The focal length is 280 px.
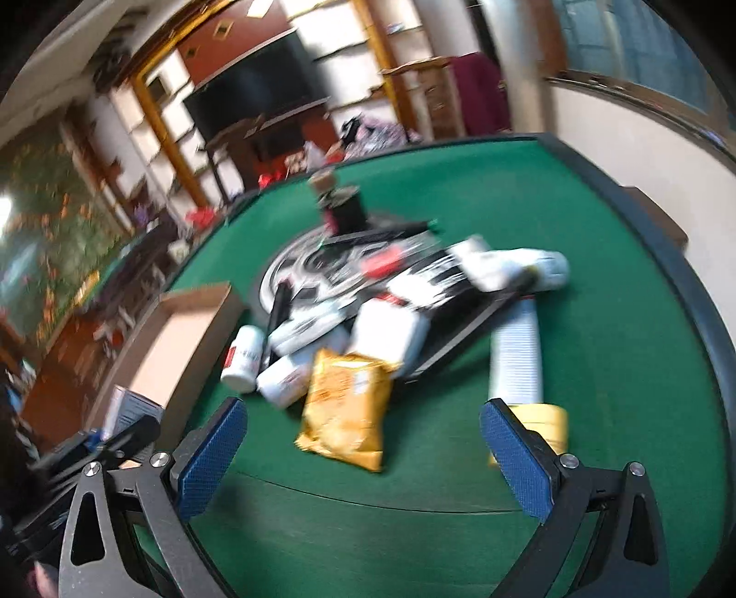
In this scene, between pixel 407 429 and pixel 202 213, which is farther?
pixel 202 213

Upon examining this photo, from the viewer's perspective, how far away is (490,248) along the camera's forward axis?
0.915 feet

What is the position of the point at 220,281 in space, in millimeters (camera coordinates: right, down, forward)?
(-242, -62, 436)

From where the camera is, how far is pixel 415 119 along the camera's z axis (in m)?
1.71

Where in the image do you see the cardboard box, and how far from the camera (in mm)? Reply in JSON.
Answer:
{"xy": [183, 335], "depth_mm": 359}

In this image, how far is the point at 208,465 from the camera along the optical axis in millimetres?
73

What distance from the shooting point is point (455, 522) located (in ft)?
0.43

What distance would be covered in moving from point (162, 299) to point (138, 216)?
324.8 cm

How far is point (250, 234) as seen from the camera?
1.743 feet

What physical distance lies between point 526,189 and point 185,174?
10.142 ft

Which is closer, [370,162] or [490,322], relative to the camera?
[490,322]

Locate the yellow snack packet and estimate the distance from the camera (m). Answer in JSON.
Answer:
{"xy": [345, 405], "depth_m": 0.180}

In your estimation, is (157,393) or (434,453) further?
(157,393)

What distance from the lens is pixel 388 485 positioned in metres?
0.16

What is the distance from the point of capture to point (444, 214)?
35.0cm

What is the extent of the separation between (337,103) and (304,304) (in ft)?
7.20

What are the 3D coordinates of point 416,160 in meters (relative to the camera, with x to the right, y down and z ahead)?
(0.113, -0.331, 0.524)

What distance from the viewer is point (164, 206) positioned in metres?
2.61

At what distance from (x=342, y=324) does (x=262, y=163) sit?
4.354 feet
